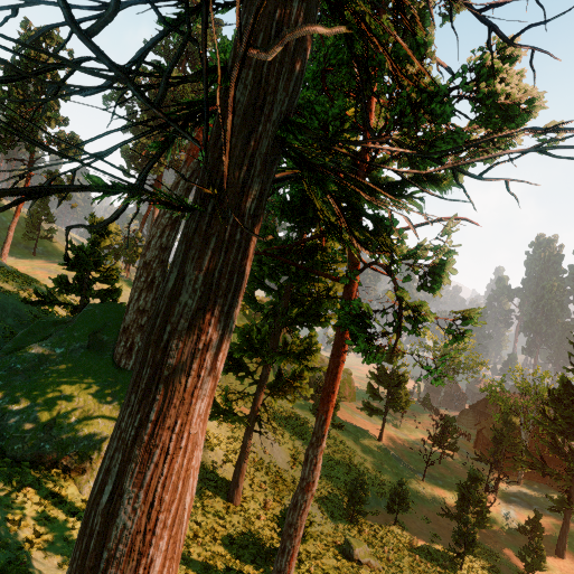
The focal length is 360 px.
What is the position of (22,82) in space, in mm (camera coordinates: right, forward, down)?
(-24392, 33326, -18846)

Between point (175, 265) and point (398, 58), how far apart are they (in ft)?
28.1

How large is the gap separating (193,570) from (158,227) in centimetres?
1547

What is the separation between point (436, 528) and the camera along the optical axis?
29744 mm

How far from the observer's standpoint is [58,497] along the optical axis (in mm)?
13333

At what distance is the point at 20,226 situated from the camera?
56.8 m

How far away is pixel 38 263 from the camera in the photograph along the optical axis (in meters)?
44.5

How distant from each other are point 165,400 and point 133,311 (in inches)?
565

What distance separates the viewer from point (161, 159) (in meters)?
49.1

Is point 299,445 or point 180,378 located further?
point 299,445

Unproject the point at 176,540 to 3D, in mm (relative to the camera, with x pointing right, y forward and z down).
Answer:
(-1748, 5501, 4014)

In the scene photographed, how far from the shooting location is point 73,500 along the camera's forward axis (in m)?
13.6

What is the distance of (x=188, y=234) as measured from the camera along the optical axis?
5855 mm

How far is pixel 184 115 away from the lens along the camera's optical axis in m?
6.51

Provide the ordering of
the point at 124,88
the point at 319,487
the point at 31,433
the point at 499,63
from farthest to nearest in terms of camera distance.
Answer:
the point at 319,487
the point at 31,433
the point at 499,63
the point at 124,88

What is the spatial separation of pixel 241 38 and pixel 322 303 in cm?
1611

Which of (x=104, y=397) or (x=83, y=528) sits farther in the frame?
(x=104, y=397)

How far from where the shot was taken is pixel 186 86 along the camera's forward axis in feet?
155

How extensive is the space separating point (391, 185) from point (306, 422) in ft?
100

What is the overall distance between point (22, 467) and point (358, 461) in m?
28.9

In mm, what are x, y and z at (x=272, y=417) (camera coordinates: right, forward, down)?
(-1353, 32805, 12186)

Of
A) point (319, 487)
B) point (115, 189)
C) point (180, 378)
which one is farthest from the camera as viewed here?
point (319, 487)

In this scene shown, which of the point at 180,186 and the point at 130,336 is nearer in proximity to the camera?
the point at 130,336
